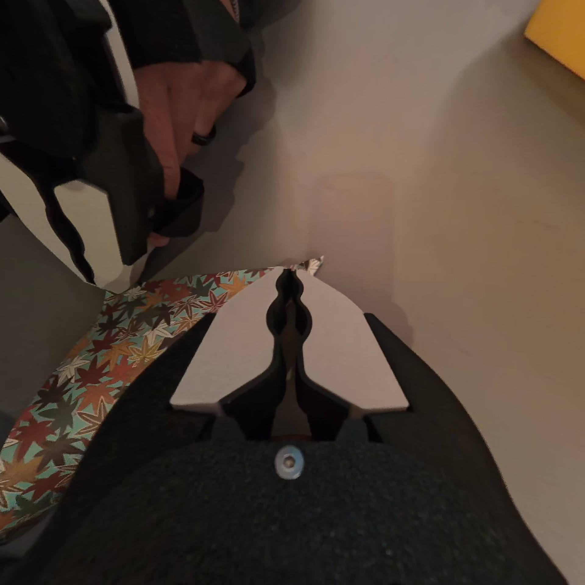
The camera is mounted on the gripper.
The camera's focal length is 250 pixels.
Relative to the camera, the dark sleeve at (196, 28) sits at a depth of 8.9 cm.
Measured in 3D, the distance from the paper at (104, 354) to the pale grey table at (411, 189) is 19.4 cm.
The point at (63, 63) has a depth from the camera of 6.4 cm.
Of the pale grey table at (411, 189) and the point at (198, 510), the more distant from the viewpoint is the pale grey table at (411, 189).
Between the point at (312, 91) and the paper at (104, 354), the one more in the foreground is the paper at (104, 354).
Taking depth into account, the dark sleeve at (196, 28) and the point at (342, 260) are 11.4 cm apart.
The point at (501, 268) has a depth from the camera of 12.6 cm.
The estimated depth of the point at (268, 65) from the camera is 17.3 cm.
